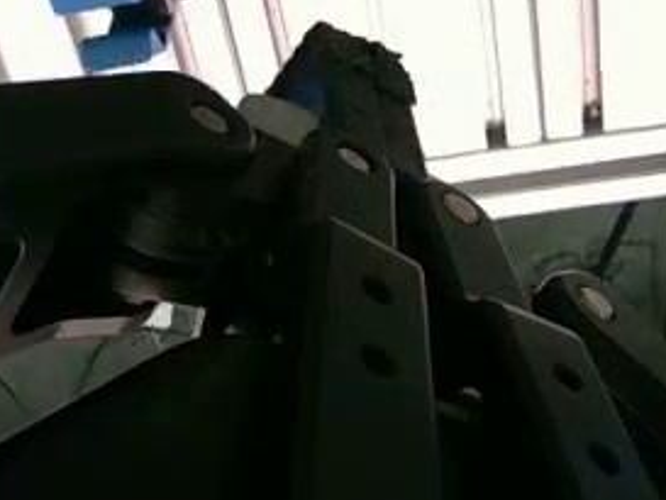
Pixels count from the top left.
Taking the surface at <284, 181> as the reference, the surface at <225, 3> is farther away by 26 cm.
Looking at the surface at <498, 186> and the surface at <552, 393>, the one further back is the surface at <498, 186>.
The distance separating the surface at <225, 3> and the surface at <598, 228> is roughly 119 cm.
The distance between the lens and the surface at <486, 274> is 12 cm.
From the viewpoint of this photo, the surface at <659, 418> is 11 cm away.
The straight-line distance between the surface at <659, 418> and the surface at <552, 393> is 2 cm.
